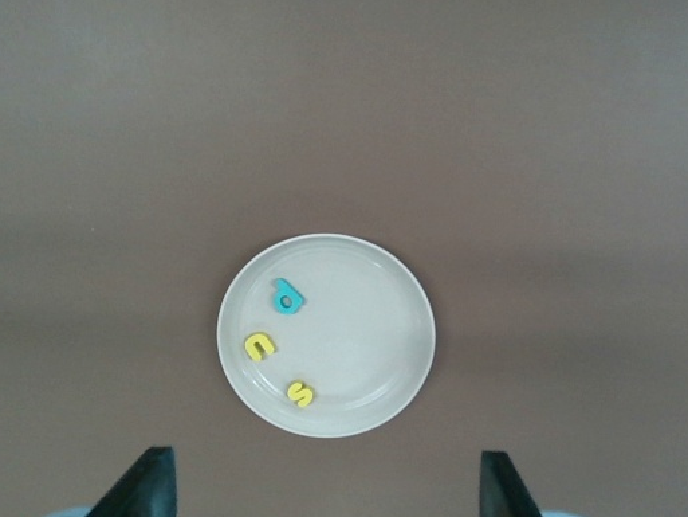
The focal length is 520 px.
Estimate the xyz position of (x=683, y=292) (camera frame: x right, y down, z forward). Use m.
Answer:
(0.322, 0.032, 0.474)

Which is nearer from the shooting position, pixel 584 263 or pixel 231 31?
pixel 231 31

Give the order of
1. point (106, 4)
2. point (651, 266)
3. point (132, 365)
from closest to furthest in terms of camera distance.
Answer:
1. point (106, 4)
2. point (651, 266)
3. point (132, 365)

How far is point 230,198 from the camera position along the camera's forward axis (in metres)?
0.472

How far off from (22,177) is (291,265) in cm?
25.3

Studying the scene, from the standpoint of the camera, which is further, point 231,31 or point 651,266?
point 651,266

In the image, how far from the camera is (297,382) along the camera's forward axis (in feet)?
1.645

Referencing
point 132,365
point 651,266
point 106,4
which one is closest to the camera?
point 106,4

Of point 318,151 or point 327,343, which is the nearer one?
point 318,151

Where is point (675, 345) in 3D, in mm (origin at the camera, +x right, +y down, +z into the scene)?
(322, 85, 485)

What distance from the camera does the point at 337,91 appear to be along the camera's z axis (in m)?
0.448

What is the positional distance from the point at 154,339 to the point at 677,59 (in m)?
0.533

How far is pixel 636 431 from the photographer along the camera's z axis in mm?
506

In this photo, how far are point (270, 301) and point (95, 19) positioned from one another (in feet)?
0.917

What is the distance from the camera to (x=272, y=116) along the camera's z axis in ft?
1.493

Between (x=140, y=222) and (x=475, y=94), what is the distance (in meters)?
0.319

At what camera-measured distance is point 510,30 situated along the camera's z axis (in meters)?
0.432

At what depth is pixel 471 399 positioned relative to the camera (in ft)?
1.658

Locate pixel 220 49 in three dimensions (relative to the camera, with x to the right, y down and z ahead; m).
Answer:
(-0.104, -0.176, 0.445)

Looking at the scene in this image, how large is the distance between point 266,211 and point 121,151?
13.7cm

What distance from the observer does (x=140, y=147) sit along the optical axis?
1.526 feet

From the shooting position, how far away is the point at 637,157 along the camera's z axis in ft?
1.474

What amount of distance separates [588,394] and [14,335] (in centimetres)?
56.4
